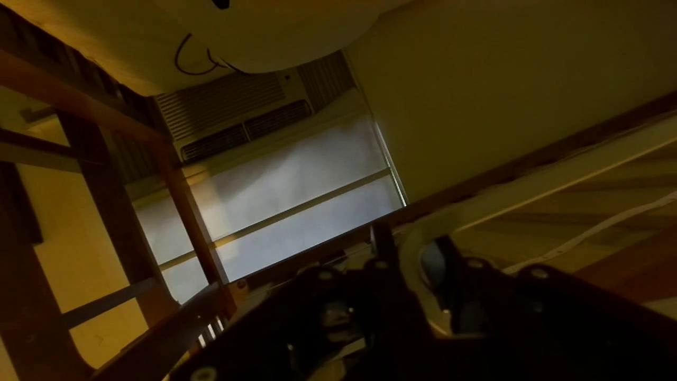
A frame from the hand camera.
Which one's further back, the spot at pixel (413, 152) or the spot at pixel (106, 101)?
The spot at pixel (413, 152)
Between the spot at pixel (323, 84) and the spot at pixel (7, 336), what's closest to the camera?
The spot at pixel (7, 336)
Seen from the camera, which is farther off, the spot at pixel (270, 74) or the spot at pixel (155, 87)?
The spot at pixel (270, 74)
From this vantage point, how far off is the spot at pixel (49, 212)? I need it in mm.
About 1193 millimetres
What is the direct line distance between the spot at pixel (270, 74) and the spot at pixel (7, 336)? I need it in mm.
About 938 millimetres
